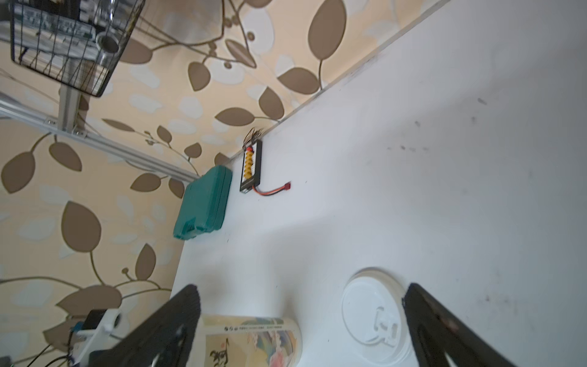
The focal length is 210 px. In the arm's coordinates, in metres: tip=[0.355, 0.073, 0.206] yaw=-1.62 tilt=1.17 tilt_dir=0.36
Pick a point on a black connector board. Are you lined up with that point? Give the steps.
Black connector board: at (251, 181)
Where the gripper would land, going straight down: (423, 308)
Offset right in the picture ≈ -0.320 m
Offset up in the picture ≈ 0.263 m
Picture right, in the arm's axes = (cos(yaw), sin(yaw)) = (cos(-1.62), sin(-1.62)) = (-0.049, -0.999)
Picture up, in the arm's axes = (-sin(yaw), cos(yaw)) = (0.999, -0.049)
Move = offset right · picture right + offset up · picture up = -0.320 · (-0.049, -0.999) + 0.263 · (0.999, -0.049) = (0.278, 0.307) m
New position = tip + move = (0.355, 0.073) + (0.278, 0.307) = (0.633, 0.380) m
Length of the move = √(0.278² + 0.307²) = 0.414 m
Lined up (within 0.02 m)? 0.414 ≥ 0.02, so no
